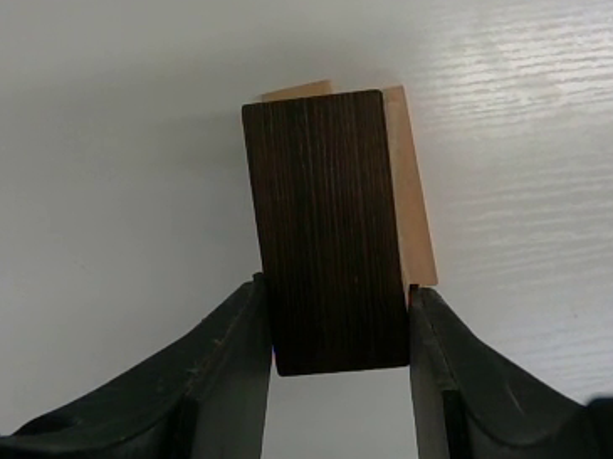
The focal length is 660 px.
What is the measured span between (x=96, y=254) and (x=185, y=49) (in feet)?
0.293

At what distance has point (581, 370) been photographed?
0.255 meters

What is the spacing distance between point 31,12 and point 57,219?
79 mm

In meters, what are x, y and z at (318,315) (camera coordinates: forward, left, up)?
(0.142, -0.003, -0.018)

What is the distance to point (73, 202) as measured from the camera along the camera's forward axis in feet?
0.883

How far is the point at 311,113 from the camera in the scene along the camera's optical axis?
13.4 centimetres

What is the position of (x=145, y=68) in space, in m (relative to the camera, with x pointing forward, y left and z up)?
(0.254, 0.061, 0.061)

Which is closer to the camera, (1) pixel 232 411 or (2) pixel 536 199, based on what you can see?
(1) pixel 232 411

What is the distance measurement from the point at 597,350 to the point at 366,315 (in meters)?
0.155

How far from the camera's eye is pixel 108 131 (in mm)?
261

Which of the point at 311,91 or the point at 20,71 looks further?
the point at 20,71

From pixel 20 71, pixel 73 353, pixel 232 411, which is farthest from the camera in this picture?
pixel 73 353

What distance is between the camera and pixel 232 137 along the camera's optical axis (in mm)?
255

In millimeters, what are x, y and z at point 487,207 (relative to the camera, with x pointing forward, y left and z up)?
(247, -70, 8)

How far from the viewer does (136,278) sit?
272mm

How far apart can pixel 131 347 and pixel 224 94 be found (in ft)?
0.362

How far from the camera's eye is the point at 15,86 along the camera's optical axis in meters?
0.263

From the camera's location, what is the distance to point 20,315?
282mm

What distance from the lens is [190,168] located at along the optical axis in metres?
0.260

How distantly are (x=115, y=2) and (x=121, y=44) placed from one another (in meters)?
0.015

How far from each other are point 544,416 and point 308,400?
0.685 feet

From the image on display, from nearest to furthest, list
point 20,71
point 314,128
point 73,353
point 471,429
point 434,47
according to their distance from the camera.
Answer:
point 471,429 → point 314,128 → point 434,47 → point 20,71 → point 73,353

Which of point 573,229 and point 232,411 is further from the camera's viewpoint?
point 573,229
